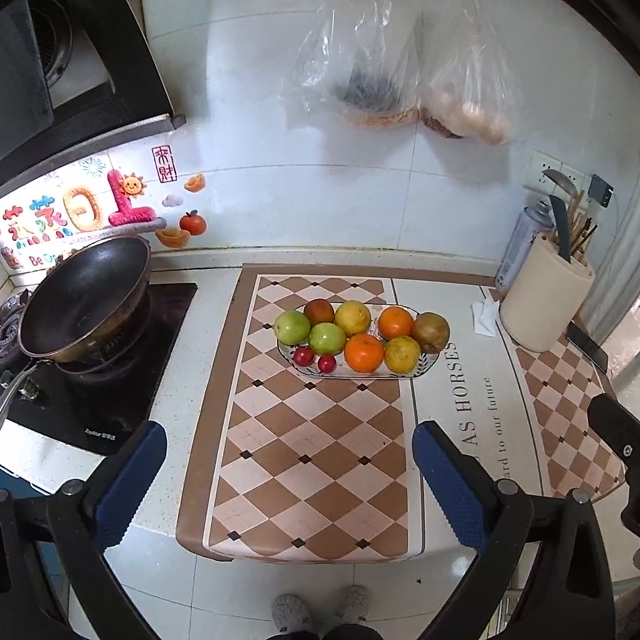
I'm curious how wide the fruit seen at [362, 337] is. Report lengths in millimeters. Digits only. 63
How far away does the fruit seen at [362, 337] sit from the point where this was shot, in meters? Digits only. 0.458
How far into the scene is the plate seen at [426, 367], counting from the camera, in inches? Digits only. 17.7
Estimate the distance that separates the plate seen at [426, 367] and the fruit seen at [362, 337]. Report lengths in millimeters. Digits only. 119
